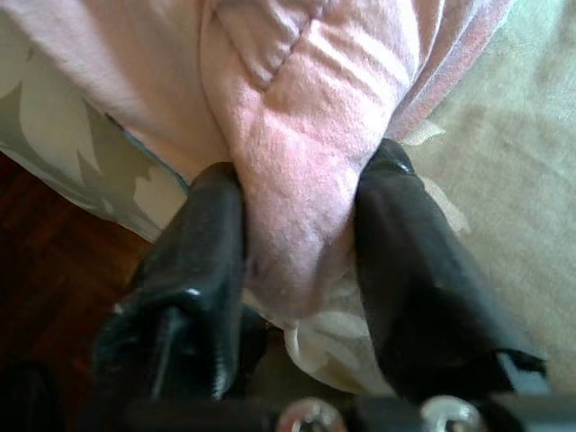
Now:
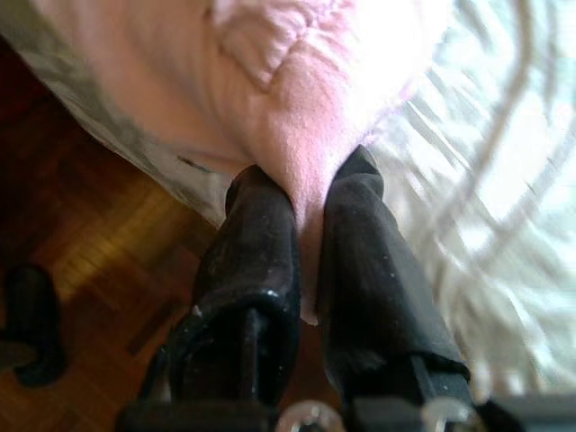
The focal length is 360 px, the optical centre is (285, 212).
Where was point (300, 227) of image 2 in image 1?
moved
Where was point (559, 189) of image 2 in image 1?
out of view
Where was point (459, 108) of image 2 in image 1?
out of view
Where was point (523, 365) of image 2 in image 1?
out of view
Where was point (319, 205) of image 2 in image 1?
moved
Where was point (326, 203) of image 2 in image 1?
moved
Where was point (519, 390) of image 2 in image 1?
out of view
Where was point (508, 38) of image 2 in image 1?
out of view
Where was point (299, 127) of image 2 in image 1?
moved
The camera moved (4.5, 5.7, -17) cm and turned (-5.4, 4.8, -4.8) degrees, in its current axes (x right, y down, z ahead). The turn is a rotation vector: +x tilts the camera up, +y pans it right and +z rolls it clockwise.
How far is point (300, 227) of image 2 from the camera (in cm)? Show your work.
Same point in image 1: it moved, so can't triangulate
Estimated depth ~ 6.6 cm
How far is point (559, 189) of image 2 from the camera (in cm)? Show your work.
Same point in image 1: out of view, so can't triangulate
Estimated depth ~ 28.8 cm
